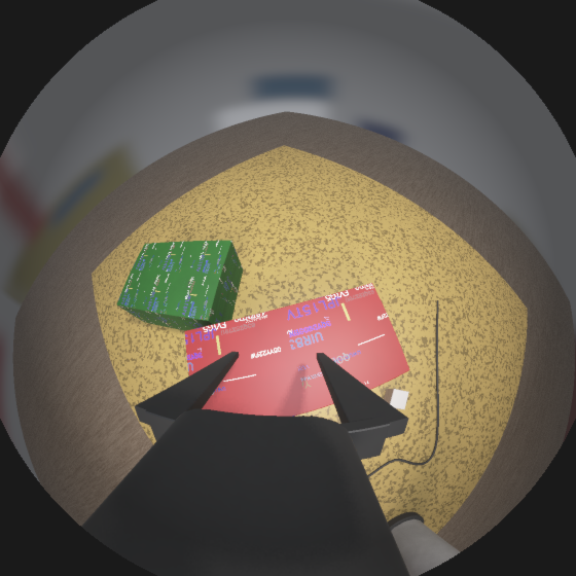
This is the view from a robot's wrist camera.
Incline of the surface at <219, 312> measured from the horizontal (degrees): 90
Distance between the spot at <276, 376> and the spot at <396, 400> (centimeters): 18.6
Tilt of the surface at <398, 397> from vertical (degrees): 89
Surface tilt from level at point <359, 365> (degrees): 0
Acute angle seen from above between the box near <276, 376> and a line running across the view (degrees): 15
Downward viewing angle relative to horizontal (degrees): 61
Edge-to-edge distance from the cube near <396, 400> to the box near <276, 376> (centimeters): 2.4
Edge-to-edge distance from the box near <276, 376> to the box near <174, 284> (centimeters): 0.9
